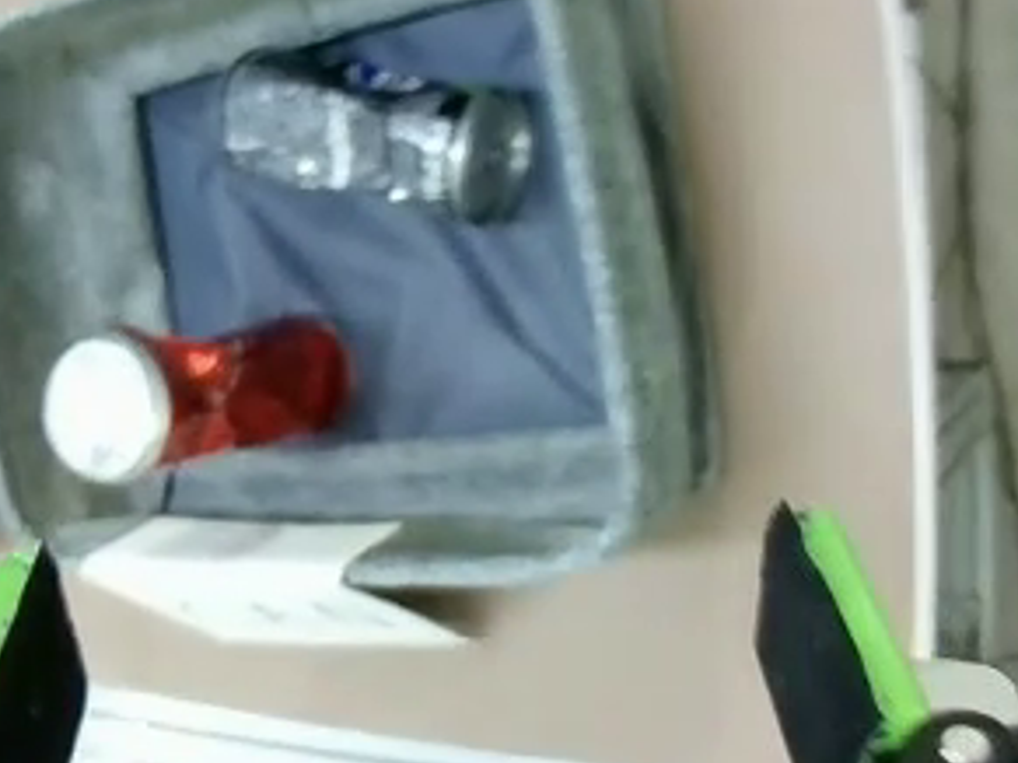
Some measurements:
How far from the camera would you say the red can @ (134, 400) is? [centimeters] 41.7
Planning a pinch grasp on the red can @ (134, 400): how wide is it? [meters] 0.042
